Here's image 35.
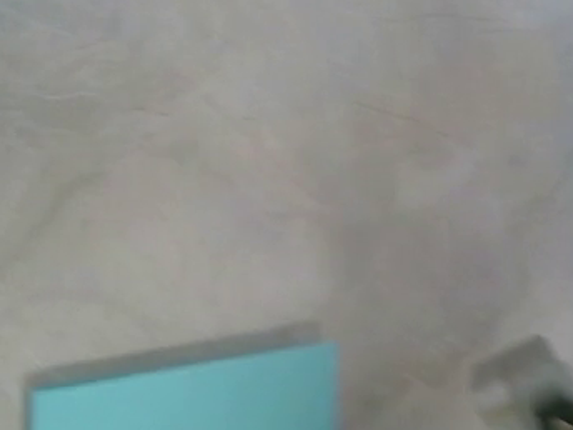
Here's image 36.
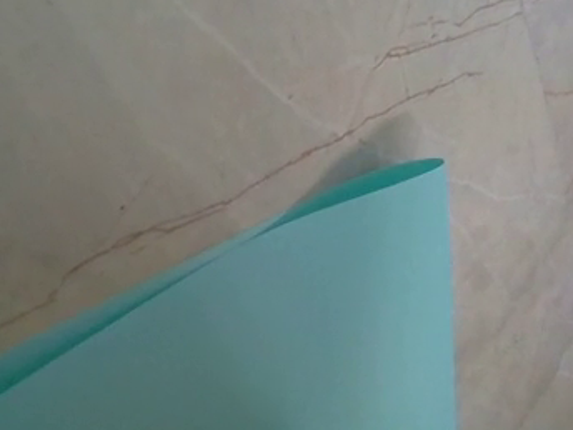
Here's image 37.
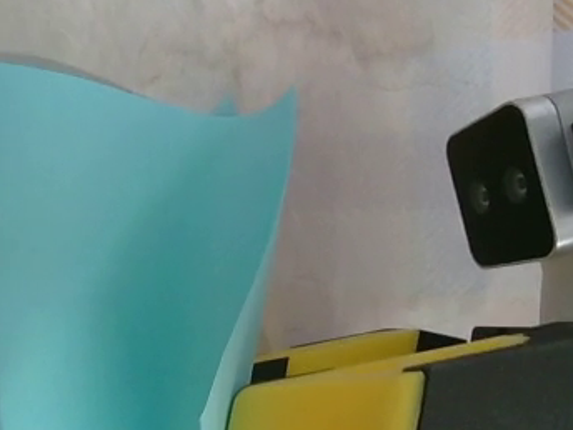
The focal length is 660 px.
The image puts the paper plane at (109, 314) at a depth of 13.9 centimetres.
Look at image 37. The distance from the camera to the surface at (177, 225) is 15.7 centimetres.
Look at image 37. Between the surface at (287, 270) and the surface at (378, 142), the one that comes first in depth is the surface at (287, 270).
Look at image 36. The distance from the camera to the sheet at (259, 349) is 8.0 centimetres.
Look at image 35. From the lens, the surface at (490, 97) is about 29.5 centimetres away.
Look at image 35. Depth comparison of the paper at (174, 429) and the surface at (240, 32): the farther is the surface at (240, 32).
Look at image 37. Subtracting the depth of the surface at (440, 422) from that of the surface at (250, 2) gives 7.7 centimetres.
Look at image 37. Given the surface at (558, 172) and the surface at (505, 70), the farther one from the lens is the surface at (505, 70).
